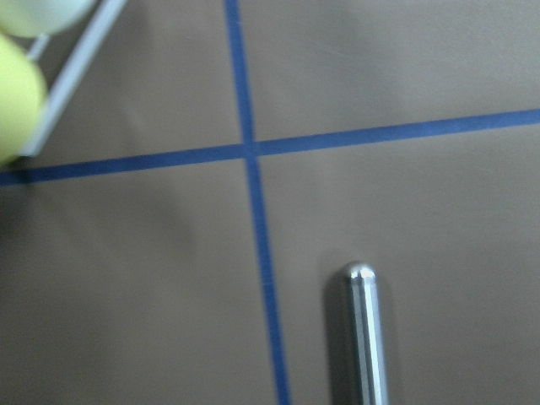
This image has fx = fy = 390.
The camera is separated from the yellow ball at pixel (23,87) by 7.1 inches.
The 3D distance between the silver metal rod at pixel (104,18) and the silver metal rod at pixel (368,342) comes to 11.1 inches.
